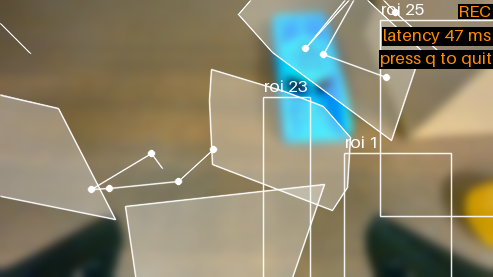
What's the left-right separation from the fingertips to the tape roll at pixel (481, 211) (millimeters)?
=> Right: 153 mm
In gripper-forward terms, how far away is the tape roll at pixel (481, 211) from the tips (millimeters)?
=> Around 53 mm
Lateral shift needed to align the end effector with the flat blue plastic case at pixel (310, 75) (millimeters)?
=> Right: 52 mm
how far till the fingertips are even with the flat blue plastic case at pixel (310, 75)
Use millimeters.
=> Around 137 mm
